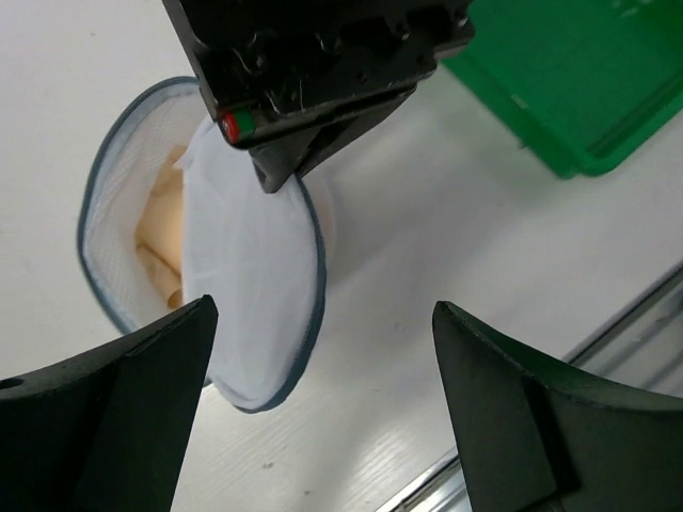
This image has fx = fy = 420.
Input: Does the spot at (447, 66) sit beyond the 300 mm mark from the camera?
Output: Yes
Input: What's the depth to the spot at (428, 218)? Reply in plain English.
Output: 385 mm, roughly.
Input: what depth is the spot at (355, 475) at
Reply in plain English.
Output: About 353 mm.
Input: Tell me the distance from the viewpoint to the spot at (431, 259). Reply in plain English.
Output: Roughly 379 mm.
